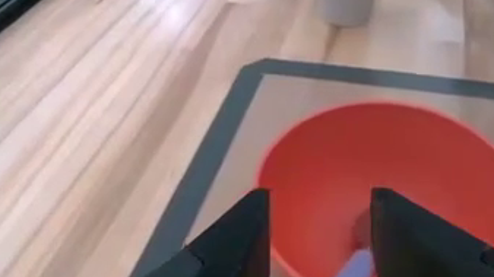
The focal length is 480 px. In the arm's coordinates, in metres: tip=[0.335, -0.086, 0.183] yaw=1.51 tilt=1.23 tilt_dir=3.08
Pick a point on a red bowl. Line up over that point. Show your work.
Red bowl: at (366, 146)
Going straight down, the gripper lands: below the picture
Error right in the picture ≈ 0.048 m
Error up in the picture ≈ 0.176 m
Picture right, in the arm's axes = (cos(yaw), sin(yaw)) = (cos(1.51), sin(1.51)) = (0.061, 0.998)
Picture up, in the arm's axes = (-sin(yaw), cos(yaw)) = (-0.998, 0.061)
Move = error right × picture right + error up × picture up = 0.048 × (0.061, 0.998) + 0.176 × (-0.998, 0.061) = (-0.173, 0.059) m
New position = tip + move = (0.335, -0.086) + (-0.173, 0.059) = (0.162, -0.027) m
Distance to move = √((-0.173)² + 0.059²) = 0.183 m
Lined up to begin with (within 0.02 m)? 0.183 ≥ 0.02, so no
